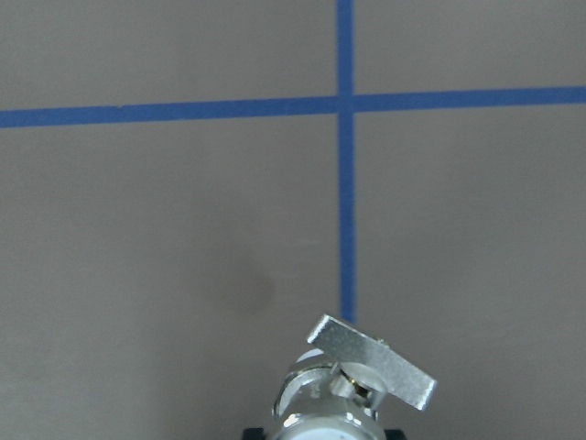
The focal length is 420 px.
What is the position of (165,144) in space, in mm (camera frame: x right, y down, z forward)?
(-91, -55, 304)

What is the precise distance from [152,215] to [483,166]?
0.787 ft

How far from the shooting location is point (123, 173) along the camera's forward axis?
1.007 feet

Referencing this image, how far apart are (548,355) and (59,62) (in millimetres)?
414

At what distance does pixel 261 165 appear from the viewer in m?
0.304

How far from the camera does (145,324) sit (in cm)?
31.8

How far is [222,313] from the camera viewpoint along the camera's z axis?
0.316 metres

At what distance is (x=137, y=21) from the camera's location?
0.296 meters

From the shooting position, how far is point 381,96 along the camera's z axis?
0.297 m

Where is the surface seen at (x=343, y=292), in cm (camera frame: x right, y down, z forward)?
(3.7, 5.2, 31.3)

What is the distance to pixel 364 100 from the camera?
29.8cm

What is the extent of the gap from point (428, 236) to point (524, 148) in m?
0.091

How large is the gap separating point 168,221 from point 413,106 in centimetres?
19.3

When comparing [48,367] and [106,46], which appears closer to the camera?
[106,46]

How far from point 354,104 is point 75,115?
19.9 centimetres

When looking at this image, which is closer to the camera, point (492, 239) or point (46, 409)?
point (492, 239)

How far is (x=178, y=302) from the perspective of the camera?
0.316 meters

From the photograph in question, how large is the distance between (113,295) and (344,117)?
21.4 centimetres

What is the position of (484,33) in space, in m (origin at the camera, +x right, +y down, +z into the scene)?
(0.132, -0.129, 0.291)

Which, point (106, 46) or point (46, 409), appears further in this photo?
point (46, 409)

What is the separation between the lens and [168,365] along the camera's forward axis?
32.1 cm
